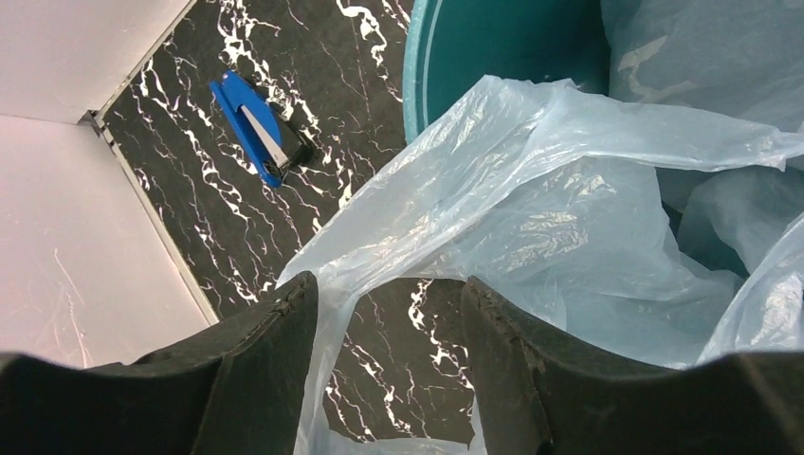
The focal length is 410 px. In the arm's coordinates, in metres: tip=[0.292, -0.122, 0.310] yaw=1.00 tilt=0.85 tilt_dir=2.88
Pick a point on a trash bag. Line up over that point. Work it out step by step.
Trash bag: pixel (512, 201)
Going straight down, the gripper lands at: (388, 280)
Offset right in the image ≈ 0.042 m
Offset up in the image ≈ 0.029 m
Image right, in the arm's axes = (cos(yaw), sin(yaw)) = (cos(1.00), sin(1.00)) = (0.540, 0.841)
Image up, in the arm's axes = (-sin(yaw), cos(yaw)) = (-0.841, 0.540)
Move = offset right × image right + offset up × image up = 0.042 × (0.540, 0.841) + 0.029 × (-0.841, 0.540) = (-0.002, 0.051) m
Goal = tip + move = (0.292, -0.122) + (-0.002, 0.051) = (0.290, -0.071) m
Distance to move = √((-0.002)² + 0.051²) = 0.051 m
Already lined up (within 0.02 m)? 0.051 ≥ 0.02, so no
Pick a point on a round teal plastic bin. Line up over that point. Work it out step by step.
Round teal plastic bin: pixel (534, 40)
Going straight down, the gripper lands at: (388, 280)
Offset right in the image ≈ 0.048 m
Offset up in the image ≈ 0.122 m
Image right, in the arm's axes = (cos(yaw), sin(yaw)) = (cos(1.00), sin(1.00)) = (0.540, 0.841)
Image up, in the arm's axes = (-sin(yaw), cos(yaw)) = (-0.841, 0.540)
Move = offset right × image right + offset up × image up = 0.048 × (0.540, 0.841) + 0.122 × (-0.841, 0.540) = (-0.077, 0.106) m
Goal = tip + move = (0.292, -0.122) + (-0.077, 0.106) = (0.215, -0.016) m
Distance to move = √((-0.077)² + 0.106²) = 0.131 m
Already lined up (within 0.02 m)? 0.131 ≥ 0.02, so no
